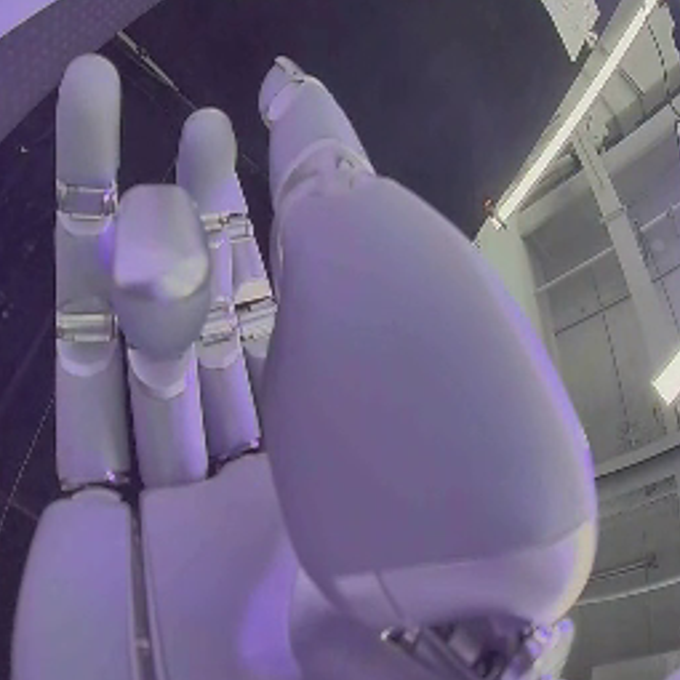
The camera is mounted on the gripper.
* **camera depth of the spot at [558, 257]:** 268.0 cm
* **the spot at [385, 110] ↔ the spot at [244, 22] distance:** 43.8 cm
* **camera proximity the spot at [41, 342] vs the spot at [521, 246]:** the spot at [41, 342]
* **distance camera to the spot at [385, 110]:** 91.5 cm
